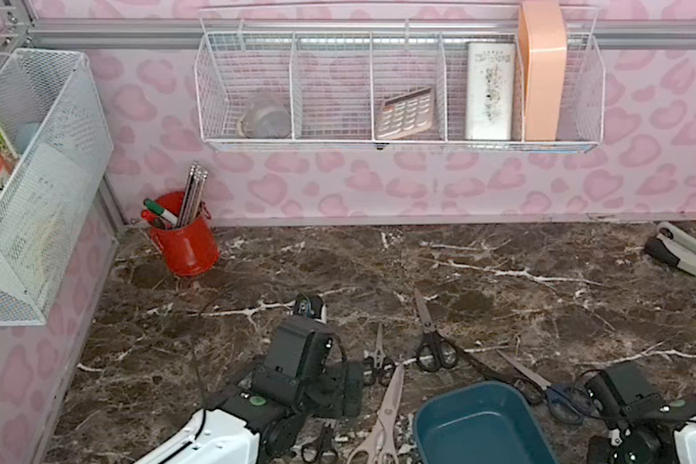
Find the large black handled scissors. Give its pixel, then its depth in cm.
(436, 352), 104.7 cm
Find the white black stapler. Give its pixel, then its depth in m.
(691, 254), 1.150 m
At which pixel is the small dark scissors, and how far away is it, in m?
(378, 366), 1.036 m
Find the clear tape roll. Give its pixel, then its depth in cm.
(261, 120), 94.7 cm
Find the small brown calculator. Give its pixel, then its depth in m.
(412, 111), 0.963 m
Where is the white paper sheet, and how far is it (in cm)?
(53, 198), 88.7 cm
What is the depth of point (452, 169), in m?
1.188
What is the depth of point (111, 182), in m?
1.203
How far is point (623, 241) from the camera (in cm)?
120.9
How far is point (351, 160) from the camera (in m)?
1.173
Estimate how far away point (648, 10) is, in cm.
96.9
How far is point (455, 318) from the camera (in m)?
1.098
